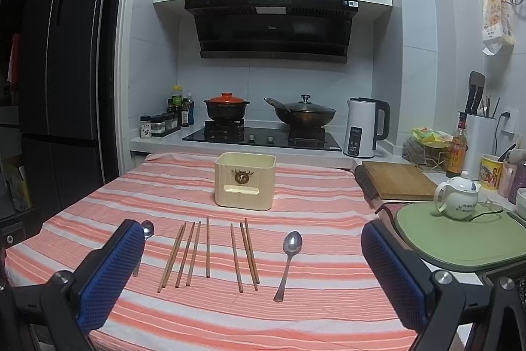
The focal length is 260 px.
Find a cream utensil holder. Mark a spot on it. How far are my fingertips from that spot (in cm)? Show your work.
Where the fingertips would meet: pixel (254, 215), depth: about 12.9 cm
Cream utensil holder: pixel (245, 178), depth: about 69.5 cm
Forward = object depth - fingertip depth = 69.5 - 12.9 = 56.6 cm
Right of the fingertips: about -1.8 cm
Down from the fingertips: about 5.7 cm
Straight-line distance = sqrt(forward^2 + right^2 + down^2) = sqrt(56.6^2 + (-1.8)^2 + 5.7^2) = 56.9 cm
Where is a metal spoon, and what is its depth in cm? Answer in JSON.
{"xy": [293, 243], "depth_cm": 52.6}
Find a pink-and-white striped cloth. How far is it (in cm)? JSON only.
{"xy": [336, 334], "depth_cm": 29.6}
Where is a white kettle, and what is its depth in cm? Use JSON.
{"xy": [460, 197], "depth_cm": 44.5}
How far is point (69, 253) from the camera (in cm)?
42.3
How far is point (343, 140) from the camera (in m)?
1.37
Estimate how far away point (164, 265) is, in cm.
45.4
